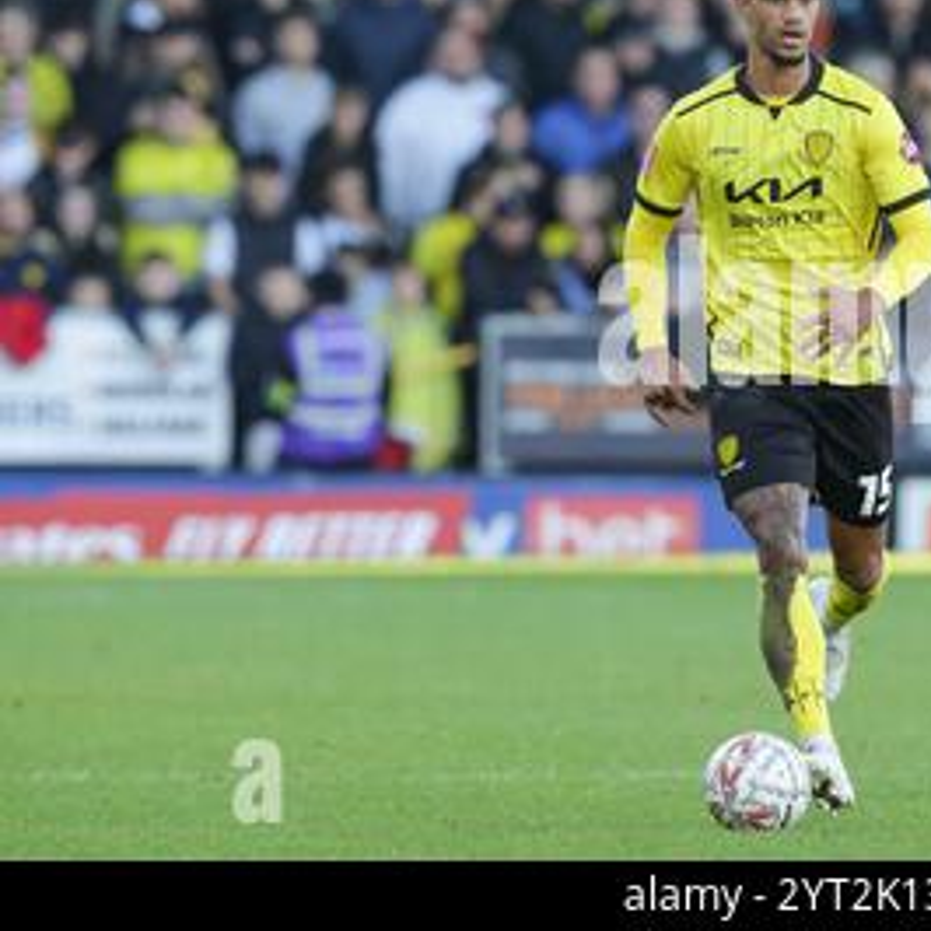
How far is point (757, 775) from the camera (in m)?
10.422
